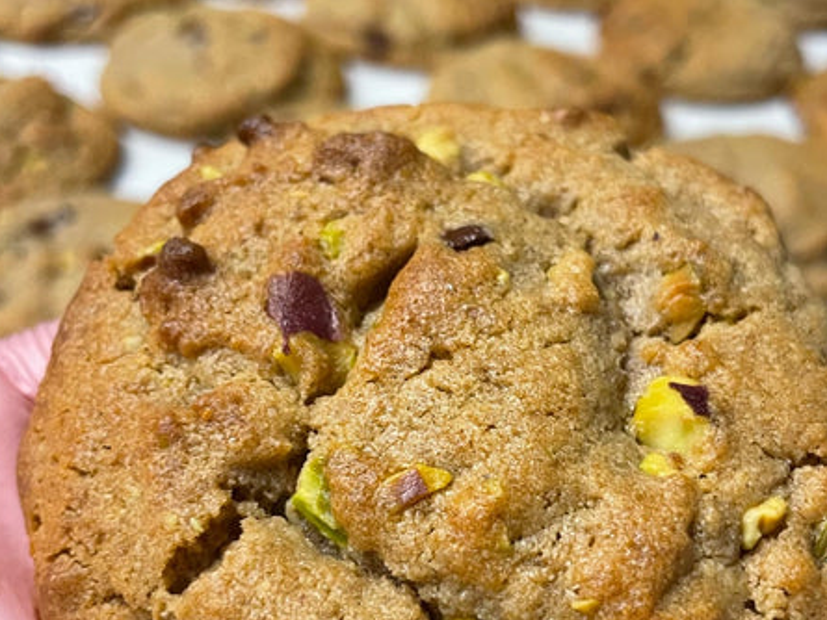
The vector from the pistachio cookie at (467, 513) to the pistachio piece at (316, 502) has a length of 1.9 cm.
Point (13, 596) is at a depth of 22.4 cm.
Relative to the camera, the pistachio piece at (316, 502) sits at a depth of 20.2 cm.
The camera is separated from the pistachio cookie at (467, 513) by 19.5 cm.
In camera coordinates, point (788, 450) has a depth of 20.8 cm.
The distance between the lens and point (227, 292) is 21.6 cm.
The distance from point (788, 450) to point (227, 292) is 7.2 cm.
